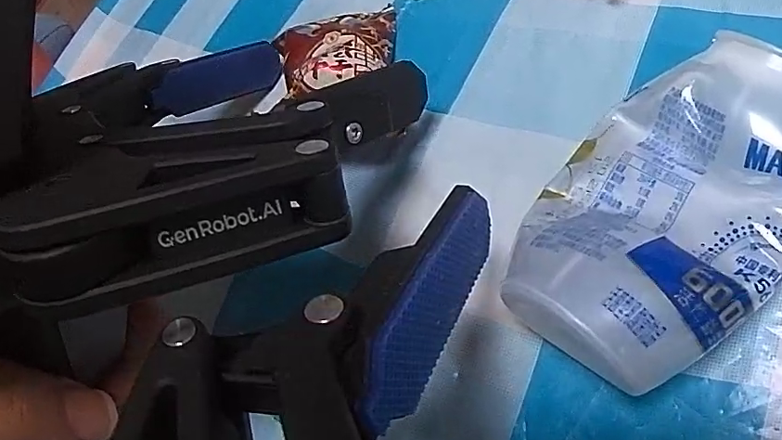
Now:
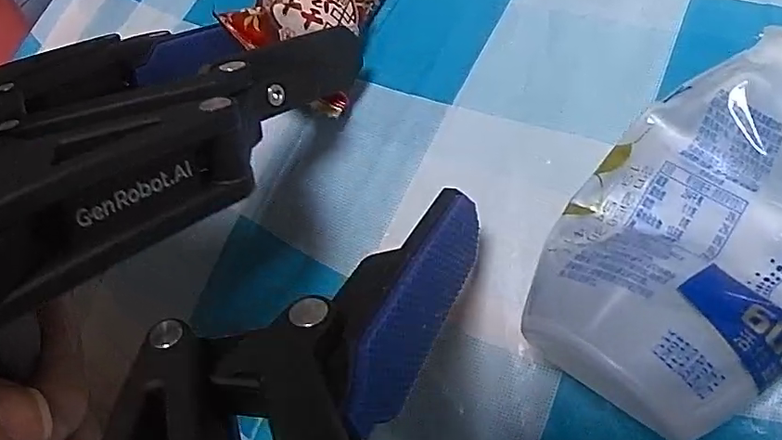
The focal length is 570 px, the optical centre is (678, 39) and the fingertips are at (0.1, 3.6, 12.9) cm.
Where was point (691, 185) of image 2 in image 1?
[645, 170]
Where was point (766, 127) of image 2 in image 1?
[711, 119]
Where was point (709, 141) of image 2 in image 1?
[663, 133]
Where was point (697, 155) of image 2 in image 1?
[652, 145]
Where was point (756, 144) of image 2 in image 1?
[703, 133]
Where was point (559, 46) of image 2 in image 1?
[542, 59]
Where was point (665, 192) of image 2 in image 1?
[624, 177]
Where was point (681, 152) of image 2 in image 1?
[638, 143]
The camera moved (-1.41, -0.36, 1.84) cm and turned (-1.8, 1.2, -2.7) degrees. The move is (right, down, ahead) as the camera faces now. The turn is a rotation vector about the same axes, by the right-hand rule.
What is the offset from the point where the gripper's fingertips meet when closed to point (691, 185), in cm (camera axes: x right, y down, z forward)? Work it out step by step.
In image 1: (645, 170)
Lens distortion: small
With the camera's turn undone = (645, 170) rotated by (1.8, -1.2, 2.7) degrees = (628, 150)
Disparity in x = 628 - 691 = -63 px
Pixels from centre = 628 - 678 = -50 px
Depth = (focal length * move right - pixels from centre * move ahead) / disparity = (570 * (-1.41) - (-50) * 1.84) / (-63) = (-803.7 - (-92)) / (-63) = -711.7 / (-63) = 11.3 cm
Right of the camera = (x - centre x) * depth / focal length = (691 - 678) * 11.3 / 570 = 0.3 cm
Down from the camera = (y - centre y) * depth / focal length = (185 - 39) * 11.3 / 570 = 2.9 cm
Offset = (right, down, depth) - fingertips = (0.3, 2.9, 11.3) - (0.1, 3.6, 12.9) = (0.2, -0.7, -1.6) cm
Would the fingertips close on that exact spot? maybe
